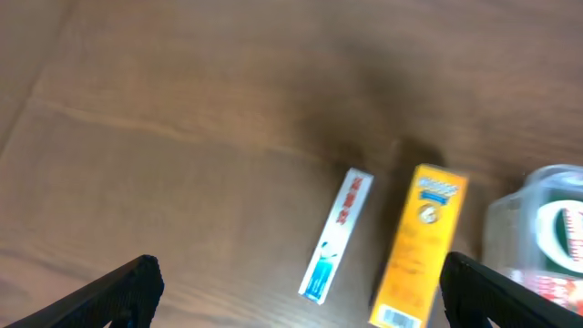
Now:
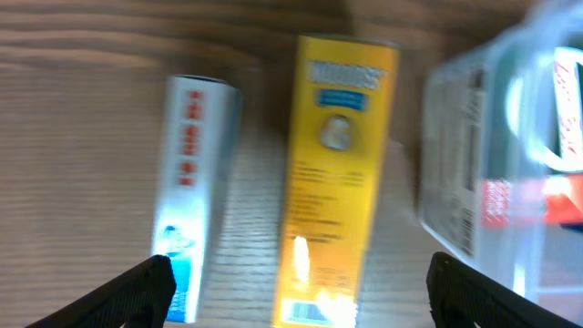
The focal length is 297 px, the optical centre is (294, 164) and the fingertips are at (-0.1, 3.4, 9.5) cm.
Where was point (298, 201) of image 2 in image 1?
[400, 245]
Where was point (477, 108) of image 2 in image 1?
[513, 220]
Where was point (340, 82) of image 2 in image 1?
[434, 188]
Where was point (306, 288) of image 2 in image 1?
[395, 301]
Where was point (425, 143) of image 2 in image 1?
[485, 243]
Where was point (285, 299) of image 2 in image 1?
[381, 305]
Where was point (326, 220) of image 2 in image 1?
[415, 261]
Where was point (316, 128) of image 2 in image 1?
[417, 209]
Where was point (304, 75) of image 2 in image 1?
[416, 182]
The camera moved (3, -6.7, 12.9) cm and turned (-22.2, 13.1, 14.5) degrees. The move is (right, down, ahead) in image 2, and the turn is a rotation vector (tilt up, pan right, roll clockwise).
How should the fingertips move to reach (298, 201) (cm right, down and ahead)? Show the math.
Match in image 1: (400, 245)
Lens distortion: small
Without the rotation = (400, 245) rotated by (22.2, -13.1, -14.5) degrees = (328, 109)
Disparity in y = 109 - 201 = -92 px
Pixels from centre = 109 - 164 = -55 px
Depth = (focal length × move down - pixels from centre × move ahead) / disparity = (297 × (-6.7) - (-55) × 12.9) / (-92) = (-1989.9 - (-709.5)) / (-92) = -1280.4 / (-92) = 13.9 cm
Right of the camera = (x - centre x) × depth / focal length = (298 - 294) × 13.9 / 297 = 0.2 cm
Down from the camera = (y - centre y) × depth / focal length = (201 - 164) × 13.9 / 297 = 1.7 cm
Offset = (right, down, depth) - fingertips = (0.2, 1.7, 13.9) - (-0.1, 3.4, 9.5) = (0.3, -1.7, 4.4) cm
Between the fingers? no
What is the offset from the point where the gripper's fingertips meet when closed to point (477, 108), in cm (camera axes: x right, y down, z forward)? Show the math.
Match in image 1: (513, 220)
Lens distortion: small
Without the rotation = (513, 220) rotated by (22.2, -13.1, -14.5) degrees = (420, 61)
Disparity in x = 420 - 477 = -57 px
Pixels from centre = 420 - 294 = 126 px
Depth = (focal length × move right - pixels from centre × move ahead) / disparity = (297 × 3 - 126 × 12.9) / (-57) = (891 - 1625.4) / (-57) = -734.4 / (-57) = 12.9 cm
Right of the camera = (x - centre x) × depth / focal length = (477 - 294) × 12.9 / 297 = 7.9 cm
Down from the camera = (y - centre y) × depth / focal length = (108 - 164) × 12.9 / 297 = -2.4 cm
Offset = (right, down, depth) - fingertips = (7.9, -2.4, 12.9) - (-0.1, 3.4, 9.5) = (8.0, -5.8, 3.4) cm
Between the fingers? no
